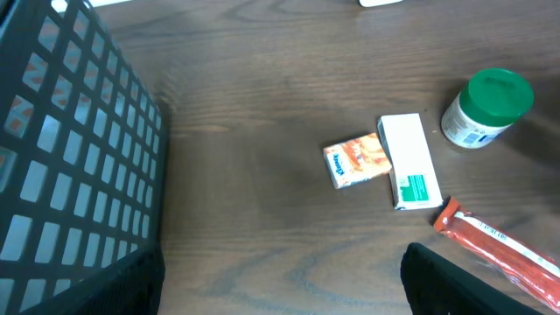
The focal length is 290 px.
(1) How far back from the lens is the spot at column 153, row 121 in cm?
Solution: 38.1
(2) Depth of the spot at column 217, row 185 from the viewer in cm?
Solution: 40.1
(3) What's the distance from my viewpoint to the spot at column 120, row 24 in cm?
Solution: 56.4
(4) Please report the distance between the lens and the spot at column 326, row 212. Answer in cm.
Solution: 36.7
(5) What distance is the spot at column 454, row 143 from the camera at in cm?
Solution: 38.2
(6) What's the depth of the spot at column 241, row 106 in this frame in cm?
Solution: 44.8
(7) How far would I have to move to get from the spot at column 326, row 212 to the spot at column 451, row 158 in a straight line in cm?
Solution: 18.1
(8) Camera distance of the spot at column 451, row 158 in cm?
Solution: 37.4
